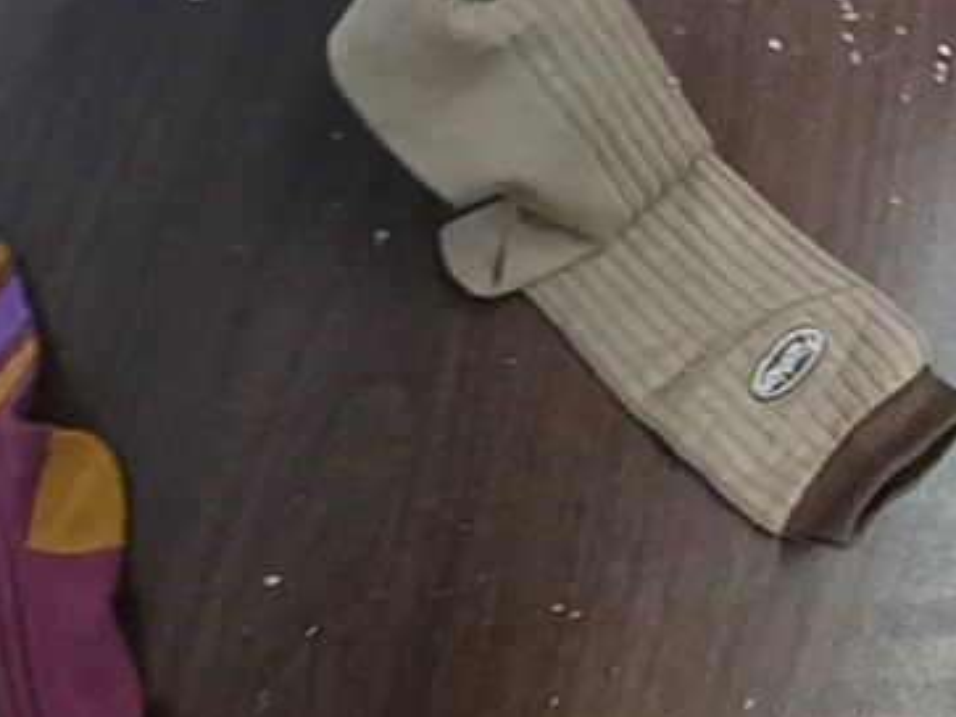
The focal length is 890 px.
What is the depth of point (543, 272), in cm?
28.9
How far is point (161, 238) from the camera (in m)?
0.314
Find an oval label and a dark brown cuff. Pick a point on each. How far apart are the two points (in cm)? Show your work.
Oval label: pixel (791, 357), depth: about 27.3 cm
Dark brown cuff: pixel (902, 436), depth: about 26.0 cm
Difference across the image: about 4.1 cm
Depth difference = 27.3 - 26.0 = 1.3 cm
Distance = sqrt(difference across the image^2 + depth difference^2) = sqrt(4.1^2 + 1.3^2) = 4.3 cm
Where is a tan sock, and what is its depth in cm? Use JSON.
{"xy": [533, 106], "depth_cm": 23.9}
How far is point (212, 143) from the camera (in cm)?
32.4
